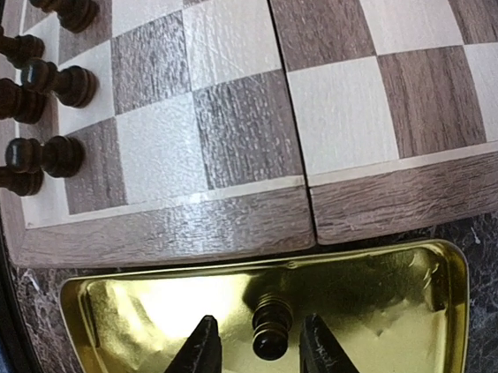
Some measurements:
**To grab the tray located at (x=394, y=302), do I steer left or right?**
Confirmed: right.

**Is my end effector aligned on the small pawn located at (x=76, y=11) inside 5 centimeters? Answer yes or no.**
No.

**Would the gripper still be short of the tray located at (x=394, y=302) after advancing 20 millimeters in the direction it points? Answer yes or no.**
No.

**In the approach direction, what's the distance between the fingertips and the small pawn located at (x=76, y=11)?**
Around 4.5 centimeters forward.

